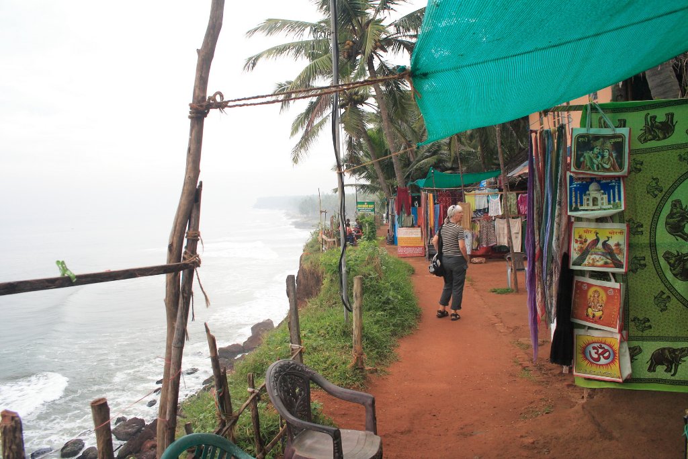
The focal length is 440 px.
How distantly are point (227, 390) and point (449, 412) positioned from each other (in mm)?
2304

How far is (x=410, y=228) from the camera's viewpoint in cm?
1476

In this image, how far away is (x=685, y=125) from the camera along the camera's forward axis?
2.91m

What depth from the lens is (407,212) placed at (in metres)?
15.5

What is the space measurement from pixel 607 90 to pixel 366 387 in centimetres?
892

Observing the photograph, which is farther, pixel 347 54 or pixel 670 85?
pixel 347 54

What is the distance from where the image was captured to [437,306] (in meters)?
8.08

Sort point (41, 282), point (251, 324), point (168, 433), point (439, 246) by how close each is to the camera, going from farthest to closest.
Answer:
point (251, 324)
point (439, 246)
point (168, 433)
point (41, 282)

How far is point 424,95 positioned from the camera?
3.16 m

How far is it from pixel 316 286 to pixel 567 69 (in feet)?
34.9

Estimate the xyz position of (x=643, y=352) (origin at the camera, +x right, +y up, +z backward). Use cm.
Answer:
(209, -86, -306)

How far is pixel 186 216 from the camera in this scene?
2559 millimetres

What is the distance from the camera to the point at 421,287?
32.3ft

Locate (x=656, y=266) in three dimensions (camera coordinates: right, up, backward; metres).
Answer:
(2.13, -0.25, -3.00)

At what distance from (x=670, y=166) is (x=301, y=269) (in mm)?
13465

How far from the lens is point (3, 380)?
1472cm

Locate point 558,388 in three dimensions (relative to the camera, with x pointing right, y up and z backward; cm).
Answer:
(219, -162, -447)

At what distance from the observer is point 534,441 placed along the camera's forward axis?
3457mm

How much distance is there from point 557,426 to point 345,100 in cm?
1456

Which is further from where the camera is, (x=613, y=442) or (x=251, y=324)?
(x=251, y=324)

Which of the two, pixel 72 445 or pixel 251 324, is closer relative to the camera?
pixel 72 445

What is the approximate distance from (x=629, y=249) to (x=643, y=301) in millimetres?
384

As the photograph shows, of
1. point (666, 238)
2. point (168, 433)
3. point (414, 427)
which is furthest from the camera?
point (414, 427)
